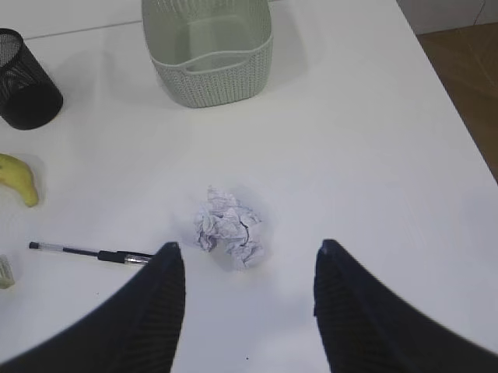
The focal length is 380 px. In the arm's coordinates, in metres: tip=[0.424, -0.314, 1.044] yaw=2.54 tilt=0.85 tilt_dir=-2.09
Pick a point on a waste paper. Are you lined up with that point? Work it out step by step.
Waste paper: pixel (227, 225)
Where the gripper would land, going straight down: (267, 312)
Error right in the picture ≈ -0.035 m
Error up in the picture ≈ 0.079 m
Picture right, in the arm's axes = (cos(yaw), sin(yaw)) = (cos(2.54), sin(2.54)) = (-0.824, 0.566)
Picture up, in the arm's axes = (-sin(yaw), cos(yaw)) = (-0.566, -0.824)
Move = error right × picture right + error up × picture up = -0.035 × (-0.824, 0.566) + 0.079 × (-0.566, -0.824) = (-0.016, -0.085) m
New position = tip + move = (0.424, -0.314) + (-0.016, -0.085) = (0.408, -0.399) m
Length of the move = √((-0.016)² + (-0.085)²) = 0.086 m
Lined up (within 0.02 m)? 0.086 ≥ 0.02, so no
